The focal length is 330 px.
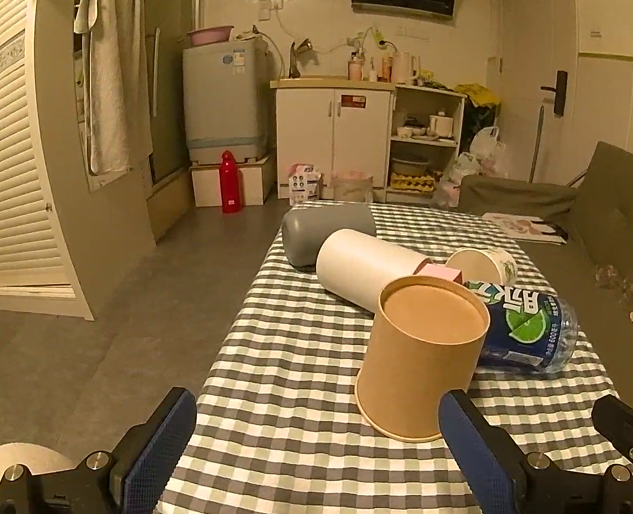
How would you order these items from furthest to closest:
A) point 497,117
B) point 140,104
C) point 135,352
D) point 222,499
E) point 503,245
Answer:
point 497,117, point 140,104, point 135,352, point 503,245, point 222,499

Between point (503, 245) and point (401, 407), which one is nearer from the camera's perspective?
point (401, 407)

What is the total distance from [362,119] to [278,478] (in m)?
2.01

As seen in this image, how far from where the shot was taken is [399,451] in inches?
7.30

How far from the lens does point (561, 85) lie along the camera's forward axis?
1161 mm

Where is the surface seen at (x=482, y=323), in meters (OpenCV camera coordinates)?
(0.102, 0.038, 0.182)

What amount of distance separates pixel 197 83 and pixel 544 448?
2133 mm

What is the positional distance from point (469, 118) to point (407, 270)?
2.13m

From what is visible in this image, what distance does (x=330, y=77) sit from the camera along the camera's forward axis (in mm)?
2036

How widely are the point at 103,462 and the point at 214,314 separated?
110.6 centimetres

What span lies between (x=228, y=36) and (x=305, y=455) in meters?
2.24

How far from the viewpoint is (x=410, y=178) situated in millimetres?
2099

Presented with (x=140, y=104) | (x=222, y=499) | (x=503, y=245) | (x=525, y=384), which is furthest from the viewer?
(x=140, y=104)

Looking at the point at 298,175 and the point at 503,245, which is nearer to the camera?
the point at 503,245

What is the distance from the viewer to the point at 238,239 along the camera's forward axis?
164.8cm

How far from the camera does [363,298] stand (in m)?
0.30

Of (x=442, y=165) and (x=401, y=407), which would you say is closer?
(x=401, y=407)

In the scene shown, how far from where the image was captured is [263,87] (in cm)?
188.4

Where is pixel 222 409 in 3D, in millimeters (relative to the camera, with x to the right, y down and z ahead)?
(-69, 109, 213)

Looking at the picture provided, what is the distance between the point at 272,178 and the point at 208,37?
3.523ft

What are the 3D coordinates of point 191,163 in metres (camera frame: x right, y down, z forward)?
(-0.809, -0.628, 1.999)

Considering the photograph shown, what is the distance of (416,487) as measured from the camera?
15.8 cm

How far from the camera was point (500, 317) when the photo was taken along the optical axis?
227 mm
